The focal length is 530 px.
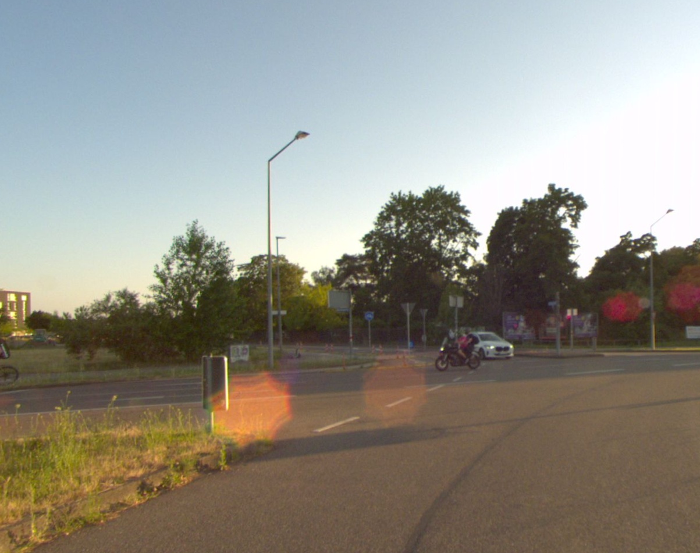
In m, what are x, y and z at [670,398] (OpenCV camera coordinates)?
(7.24, 2.70, 10.56)

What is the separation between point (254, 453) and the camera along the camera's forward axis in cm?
753

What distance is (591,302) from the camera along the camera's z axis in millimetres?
59920

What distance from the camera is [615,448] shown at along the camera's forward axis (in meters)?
6.35

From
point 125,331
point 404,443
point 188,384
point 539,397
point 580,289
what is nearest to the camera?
point 404,443

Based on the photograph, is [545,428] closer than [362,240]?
Yes

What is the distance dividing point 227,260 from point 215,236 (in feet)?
5.16

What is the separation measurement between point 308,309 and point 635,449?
7266cm

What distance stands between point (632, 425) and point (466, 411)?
3524mm

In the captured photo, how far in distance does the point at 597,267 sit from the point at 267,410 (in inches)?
2510

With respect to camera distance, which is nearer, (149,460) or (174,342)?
(149,460)

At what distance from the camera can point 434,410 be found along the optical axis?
1079 centimetres

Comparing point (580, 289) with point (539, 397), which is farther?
point (580, 289)

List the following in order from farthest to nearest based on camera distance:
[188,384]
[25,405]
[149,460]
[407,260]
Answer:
[407,260], [188,384], [25,405], [149,460]

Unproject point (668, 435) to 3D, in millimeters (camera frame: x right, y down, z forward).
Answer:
(4711, 2335, 6876)

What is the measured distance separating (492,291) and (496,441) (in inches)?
1750

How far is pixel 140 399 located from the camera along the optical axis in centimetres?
1599

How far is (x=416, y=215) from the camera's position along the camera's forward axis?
64435 mm

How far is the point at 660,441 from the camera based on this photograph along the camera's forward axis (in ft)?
21.3

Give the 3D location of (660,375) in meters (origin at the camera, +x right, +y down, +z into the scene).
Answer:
(10.28, 3.19, 15.58)

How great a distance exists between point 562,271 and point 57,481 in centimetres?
4507

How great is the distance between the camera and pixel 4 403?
16.8 m

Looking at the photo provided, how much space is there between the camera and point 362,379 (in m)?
19.3
